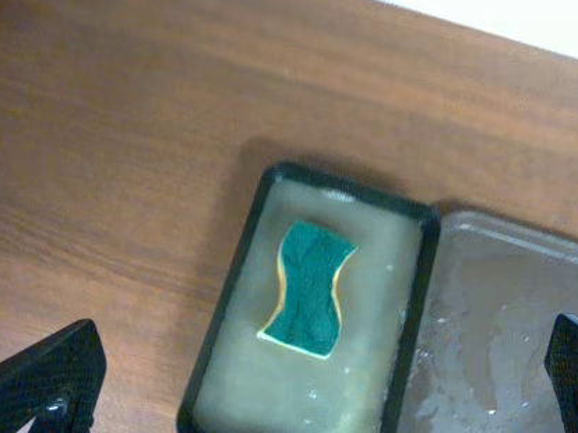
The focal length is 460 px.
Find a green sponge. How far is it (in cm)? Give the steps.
Location: (302, 327)
Endpoints: (294, 350), (325, 229)
Size in pixels = sqrt((325 - 294)^2 + (350 - 229)^2) = 125 px
Physical size ≈ 11.6 cm
Distance from the camera = focal length * physical size / size in pixels = 460 * 11.6 / 125 = 42.7 cm
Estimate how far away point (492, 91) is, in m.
0.568
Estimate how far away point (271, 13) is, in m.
0.570
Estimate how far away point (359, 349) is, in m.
0.445
